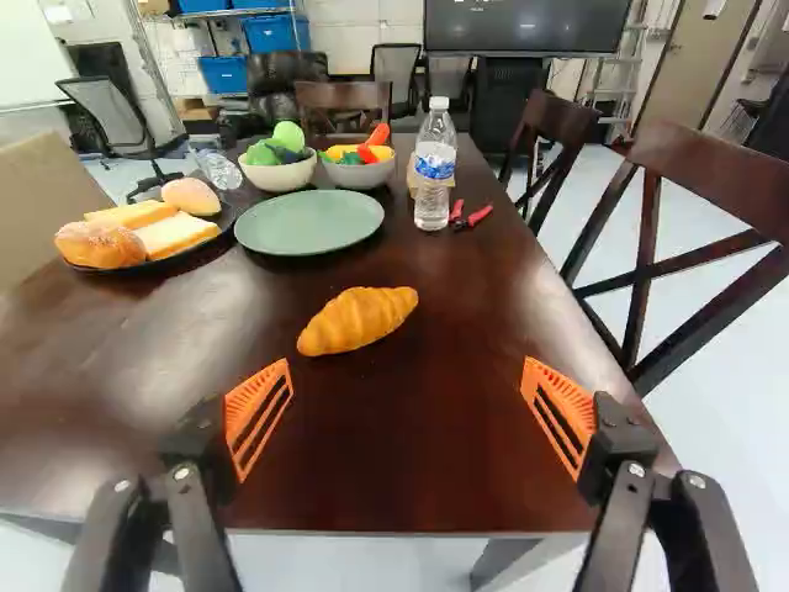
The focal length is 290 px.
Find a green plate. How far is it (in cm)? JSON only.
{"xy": [322, 221], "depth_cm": 52.8}
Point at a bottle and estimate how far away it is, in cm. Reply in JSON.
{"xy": [437, 141], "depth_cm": 42.3}
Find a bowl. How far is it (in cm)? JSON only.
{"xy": [277, 178], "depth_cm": 60.5}
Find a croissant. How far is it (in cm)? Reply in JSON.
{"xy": [363, 315], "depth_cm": 29.7}
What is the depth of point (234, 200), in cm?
61.8
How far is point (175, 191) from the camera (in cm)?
51.6
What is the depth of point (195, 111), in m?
3.295
